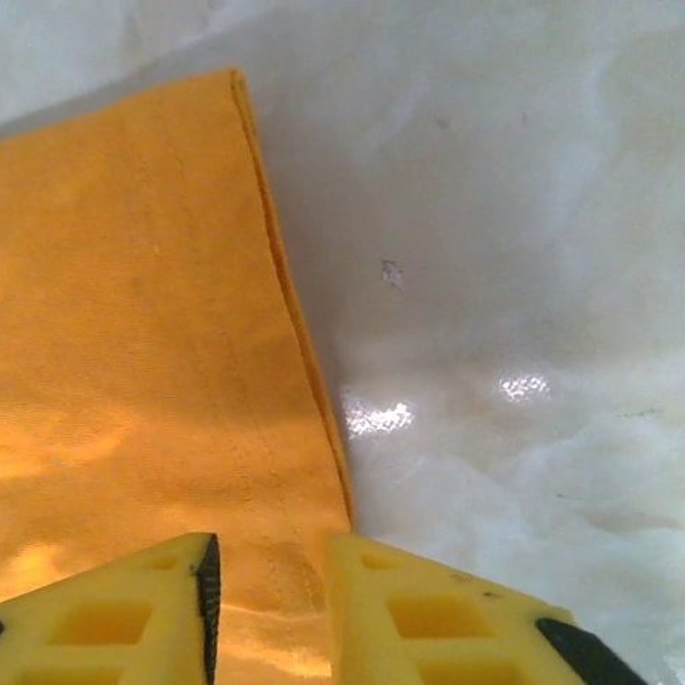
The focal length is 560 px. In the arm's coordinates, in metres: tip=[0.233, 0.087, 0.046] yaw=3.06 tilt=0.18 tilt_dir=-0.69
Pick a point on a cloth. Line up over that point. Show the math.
Cloth: pixel (64, 377)
Spot straight below the gripper: (293, 447)
Gap right in the image ~ -0.053 m
Gap up in the image ~ 0.015 m
Image right, in the arm's axes = (cos(yaw), sin(yaw)) = (cos(3.06), sin(3.06)) = (-0.997, 0.082)
Image up, in the arm's axes = (-sin(yaw), cos(yaw)) = (-0.082, -0.997)
Move = gap right * image right + gap up * image up = -0.053 * (-0.997, 0.082) + 0.015 * (-0.082, -0.997) = (0.052, -0.019) m
Target = tip + move = (0.233, 0.087) + (0.052, -0.019) = (0.285, 0.068) m
Distance to move = sqrt(0.052**2 + (-0.019)**2) = 0.055 m
Lined up already (within 0.02 m)? 0.055 >= 0.02, so no
